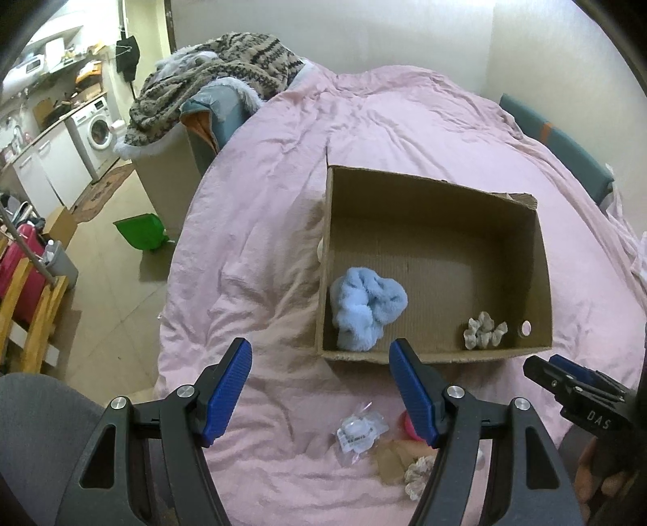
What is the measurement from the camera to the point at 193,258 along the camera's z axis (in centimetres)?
33.1

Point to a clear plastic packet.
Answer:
[358, 433]

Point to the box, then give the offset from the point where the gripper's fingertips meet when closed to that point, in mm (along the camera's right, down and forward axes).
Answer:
[326, 251], offset (5, -55, 83)

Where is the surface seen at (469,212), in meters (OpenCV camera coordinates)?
(0.194, -0.081, 0.274)

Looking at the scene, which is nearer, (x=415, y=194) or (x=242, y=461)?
(x=242, y=461)

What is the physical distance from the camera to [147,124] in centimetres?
51.0

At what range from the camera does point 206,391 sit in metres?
0.073

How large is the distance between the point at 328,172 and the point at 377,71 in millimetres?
1372

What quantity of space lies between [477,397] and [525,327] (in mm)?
116

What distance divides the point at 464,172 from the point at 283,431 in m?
0.695

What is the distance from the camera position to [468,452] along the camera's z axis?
44 mm

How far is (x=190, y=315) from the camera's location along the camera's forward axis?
309 millimetres

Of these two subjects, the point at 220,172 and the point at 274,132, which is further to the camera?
the point at 274,132

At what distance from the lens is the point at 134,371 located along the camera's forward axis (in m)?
0.702

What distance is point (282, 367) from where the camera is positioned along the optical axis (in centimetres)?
26.1

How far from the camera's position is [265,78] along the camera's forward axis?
52.9 cm

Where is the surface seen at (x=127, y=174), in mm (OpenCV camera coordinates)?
(-1701, -889, 1585)

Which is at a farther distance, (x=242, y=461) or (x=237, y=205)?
(x=237, y=205)

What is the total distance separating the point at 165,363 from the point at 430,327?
0.351m
